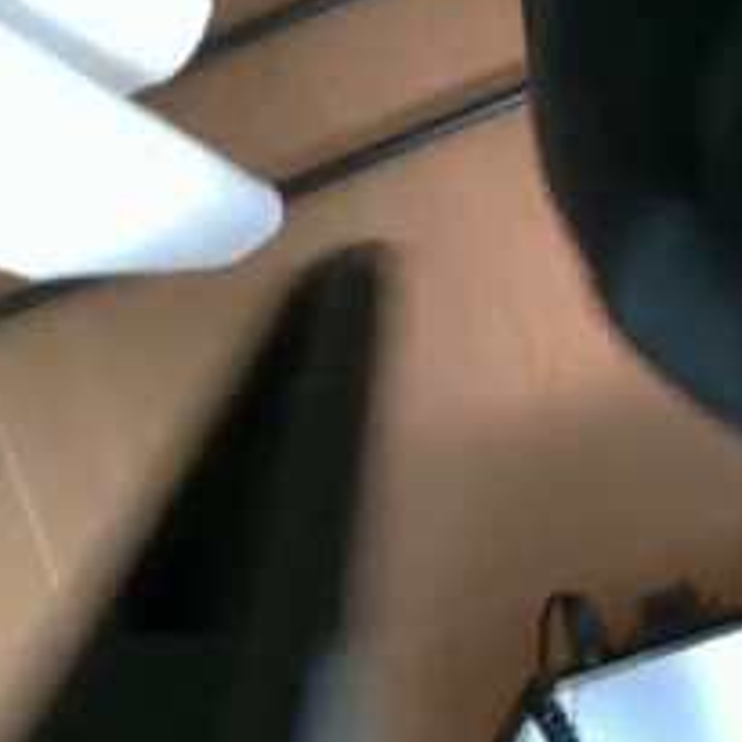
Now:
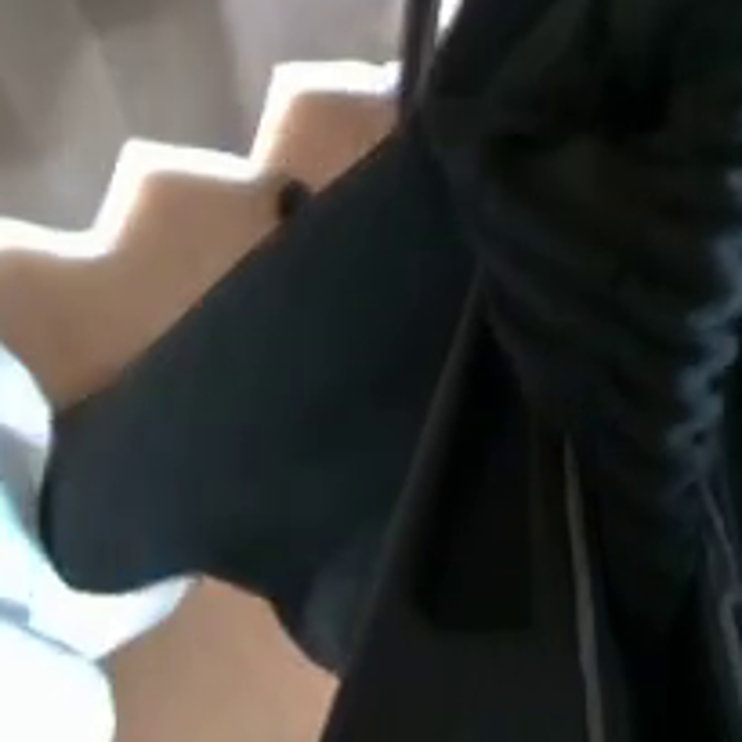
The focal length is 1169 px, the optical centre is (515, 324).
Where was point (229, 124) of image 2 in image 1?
out of view
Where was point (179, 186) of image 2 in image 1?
out of view
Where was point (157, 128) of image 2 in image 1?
out of view
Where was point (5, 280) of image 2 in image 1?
out of view
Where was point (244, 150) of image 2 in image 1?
out of view
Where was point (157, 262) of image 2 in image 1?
out of view
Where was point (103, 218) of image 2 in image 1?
out of view
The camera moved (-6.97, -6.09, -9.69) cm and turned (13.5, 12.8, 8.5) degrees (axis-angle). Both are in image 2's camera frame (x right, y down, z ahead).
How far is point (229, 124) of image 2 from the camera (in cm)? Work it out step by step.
Match in image 1: out of view, so can't triangulate
Estimated depth ≈ 127.4 cm
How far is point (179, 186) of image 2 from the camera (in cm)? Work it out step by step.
Match in image 1: out of view, so can't triangulate
Estimated depth ≈ 129.4 cm
